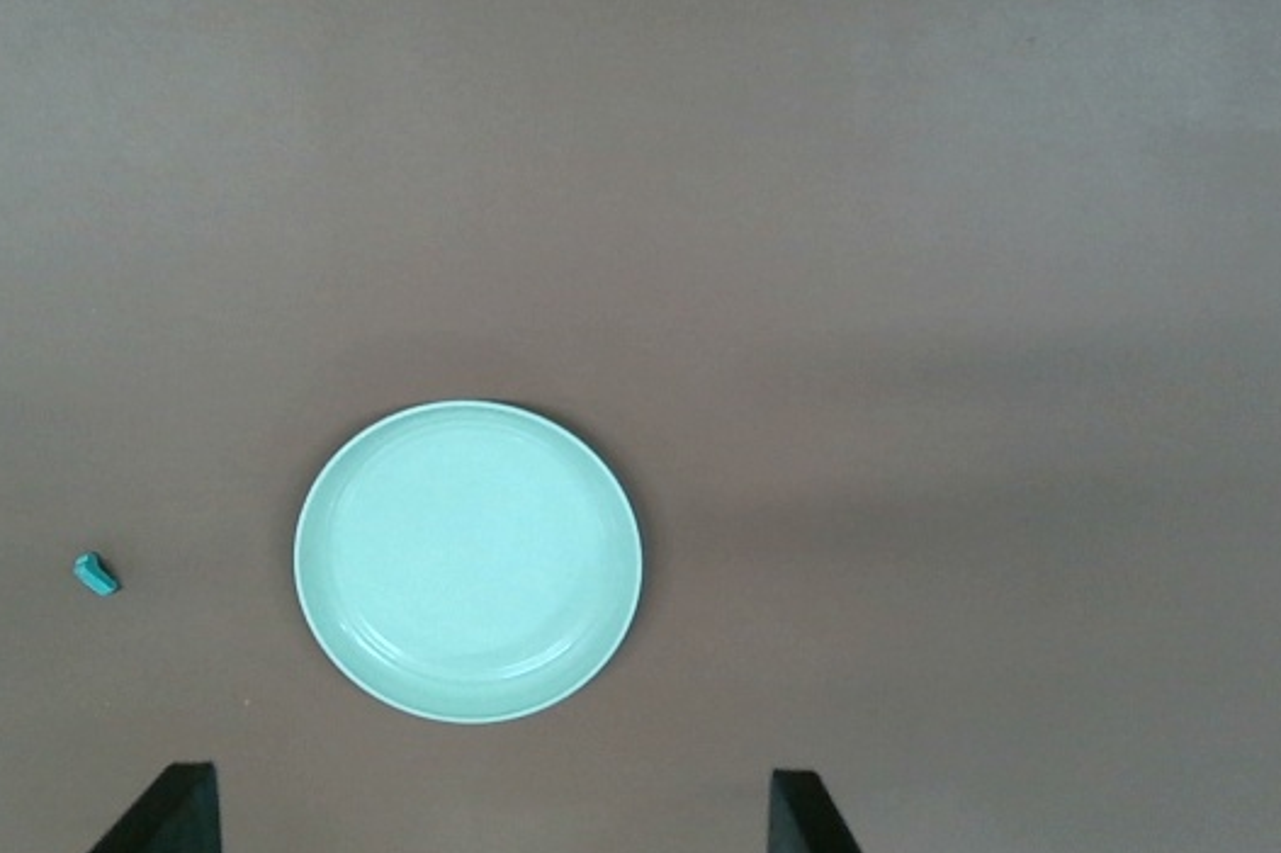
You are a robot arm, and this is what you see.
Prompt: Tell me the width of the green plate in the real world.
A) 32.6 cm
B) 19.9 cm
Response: B

